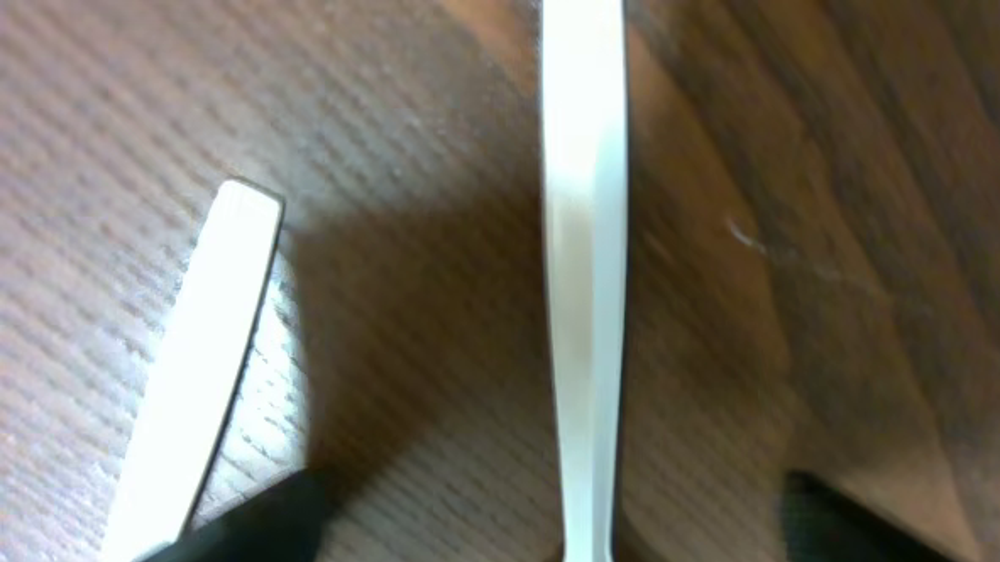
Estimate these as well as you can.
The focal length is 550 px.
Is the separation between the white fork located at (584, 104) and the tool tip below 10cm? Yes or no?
Yes

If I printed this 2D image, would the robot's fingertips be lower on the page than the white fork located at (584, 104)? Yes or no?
Yes

